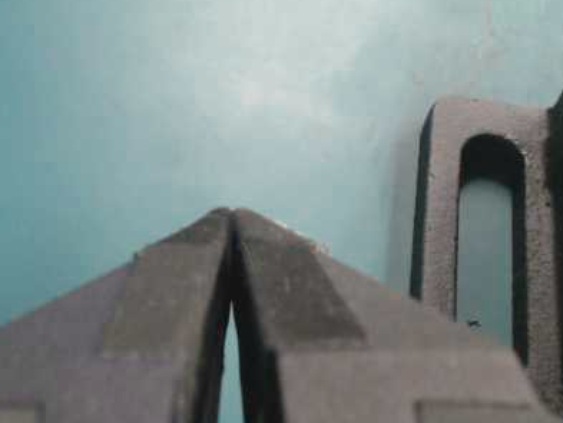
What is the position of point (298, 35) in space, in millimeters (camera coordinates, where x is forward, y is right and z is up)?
(283, 5, 54)

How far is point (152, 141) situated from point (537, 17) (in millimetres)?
135

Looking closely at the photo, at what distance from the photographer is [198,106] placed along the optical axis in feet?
0.853

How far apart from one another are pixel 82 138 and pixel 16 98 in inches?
0.95

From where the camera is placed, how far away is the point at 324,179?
0.250 m

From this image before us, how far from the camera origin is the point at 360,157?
0.257m

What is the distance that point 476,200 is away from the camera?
253 mm

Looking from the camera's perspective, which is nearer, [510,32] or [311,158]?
[311,158]

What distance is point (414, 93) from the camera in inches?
10.78

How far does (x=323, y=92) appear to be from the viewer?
0.270m

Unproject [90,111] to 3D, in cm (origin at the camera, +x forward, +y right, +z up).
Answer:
(25.4, -5.4, 2.8)

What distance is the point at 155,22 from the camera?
0.279 m

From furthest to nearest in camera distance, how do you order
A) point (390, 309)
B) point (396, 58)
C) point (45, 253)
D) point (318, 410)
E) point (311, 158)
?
point (396, 58), point (311, 158), point (45, 253), point (390, 309), point (318, 410)

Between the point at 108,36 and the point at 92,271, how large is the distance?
0.084 metres

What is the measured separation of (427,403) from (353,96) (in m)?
0.199

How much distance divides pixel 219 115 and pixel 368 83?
0.154 ft

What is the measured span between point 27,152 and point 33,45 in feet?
0.137

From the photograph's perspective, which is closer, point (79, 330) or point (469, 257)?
point (79, 330)

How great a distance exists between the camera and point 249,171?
0.248 metres

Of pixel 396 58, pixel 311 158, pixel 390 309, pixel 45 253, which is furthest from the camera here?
pixel 396 58

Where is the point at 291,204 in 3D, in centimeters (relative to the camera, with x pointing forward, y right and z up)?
(24.4, 0.3, 0.2)

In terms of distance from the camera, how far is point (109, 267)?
8.85 inches

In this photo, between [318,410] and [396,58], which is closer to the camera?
[318,410]
